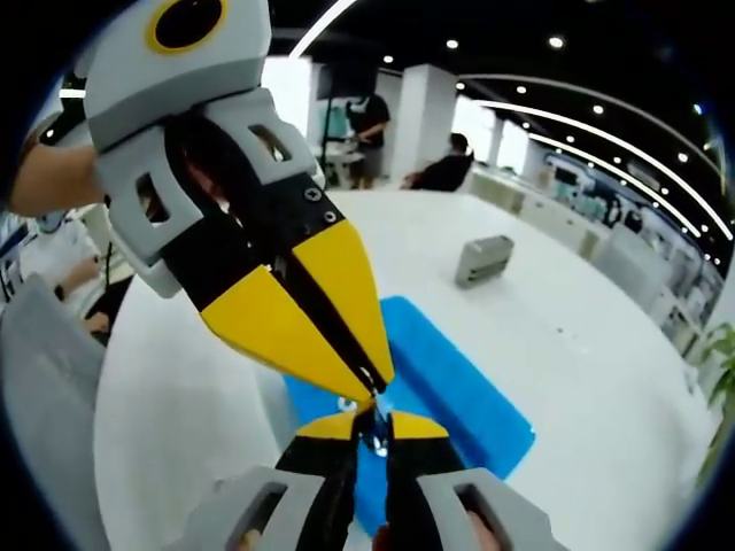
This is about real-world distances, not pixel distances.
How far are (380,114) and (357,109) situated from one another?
219 mm

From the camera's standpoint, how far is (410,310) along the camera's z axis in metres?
0.208

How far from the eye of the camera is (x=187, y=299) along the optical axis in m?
0.252

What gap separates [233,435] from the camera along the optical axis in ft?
0.464

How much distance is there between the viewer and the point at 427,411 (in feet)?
0.596

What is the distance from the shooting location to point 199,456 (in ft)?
0.387

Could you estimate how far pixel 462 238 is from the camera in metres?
0.505

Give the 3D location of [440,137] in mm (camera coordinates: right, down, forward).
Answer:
(1128, -2512, 3228)

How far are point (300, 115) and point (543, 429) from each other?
440.4 cm

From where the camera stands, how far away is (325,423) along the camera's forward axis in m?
0.088

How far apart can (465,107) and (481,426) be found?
541.1cm

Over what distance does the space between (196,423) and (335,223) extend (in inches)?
7.73

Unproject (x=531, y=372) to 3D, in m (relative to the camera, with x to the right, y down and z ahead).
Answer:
(0.182, 0.091, 0.222)

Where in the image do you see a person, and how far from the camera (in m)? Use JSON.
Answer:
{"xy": [442, 171], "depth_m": 1.545}

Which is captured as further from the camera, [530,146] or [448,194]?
[530,146]

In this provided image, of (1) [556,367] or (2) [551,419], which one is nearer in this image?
(2) [551,419]

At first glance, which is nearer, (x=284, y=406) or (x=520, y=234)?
(x=284, y=406)

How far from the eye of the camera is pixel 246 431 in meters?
0.148
